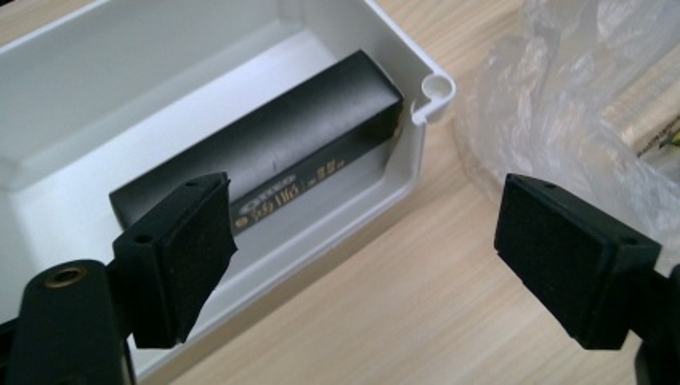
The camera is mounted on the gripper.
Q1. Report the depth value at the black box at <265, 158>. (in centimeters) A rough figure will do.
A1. 21 cm.

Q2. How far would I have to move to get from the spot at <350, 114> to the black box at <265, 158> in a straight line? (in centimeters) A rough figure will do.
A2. Around 6 cm.

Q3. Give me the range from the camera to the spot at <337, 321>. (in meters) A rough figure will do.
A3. That's 0.23 m.

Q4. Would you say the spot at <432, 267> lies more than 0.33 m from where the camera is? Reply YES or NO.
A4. NO.

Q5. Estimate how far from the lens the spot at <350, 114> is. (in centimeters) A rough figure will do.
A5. 22 cm or so.

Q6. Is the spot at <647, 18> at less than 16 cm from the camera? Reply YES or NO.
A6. NO.

